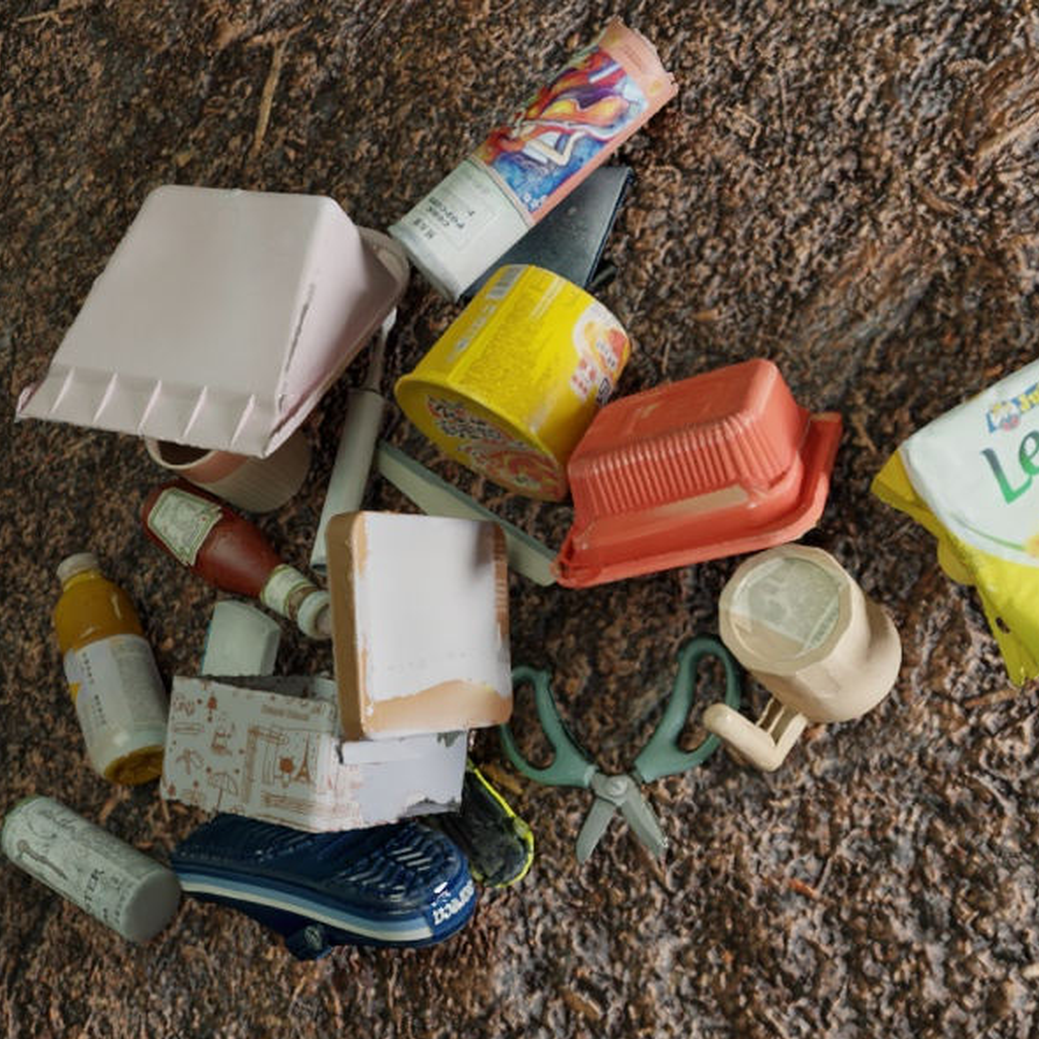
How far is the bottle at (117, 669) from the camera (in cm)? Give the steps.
Endpoints: (77, 554), (143, 783)
Physical size ≈ 18.3 cm
Size in pixels = √((143 - 77)² + (783 - 554)²) = 238 px
Focal length ≈ 1620 px
Distance = focal length · physical size / size in pixels = 1620 · 18.3 / 238 = 124.6 cm
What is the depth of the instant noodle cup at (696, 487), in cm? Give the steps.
Endpoints: (572, 500), (841, 432)
Physical size ≈ 16.8 cm
Size in pixels = √((841 - 572)² + (500 - 432)²) = 277 px
Distance = focal length · physical size / size in pixels = 1620 · 16.8 / 277 = 98.3 cm
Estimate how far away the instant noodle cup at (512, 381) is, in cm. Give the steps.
Endpoints: (567, 280), (467, 467)
Physical size ≈ 14.3 cm
Size in pixels = √((567 - 467)² + (467 - 280)²) = 212 px
Distance = focal length · physical size / size in pixels = 1620 · 14.3 / 212 = 109.3 cm
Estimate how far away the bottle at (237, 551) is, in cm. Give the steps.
Endpoints: (144, 505), (333, 631)
Physical size ≈ 16.8 cm
Size in pixels = √((333 - 144)² + (631 - 505)²) = 227 px
Distance = focal length · physical size / size in pixels = 1620 · 16.8 / 227 = 119.9 cm
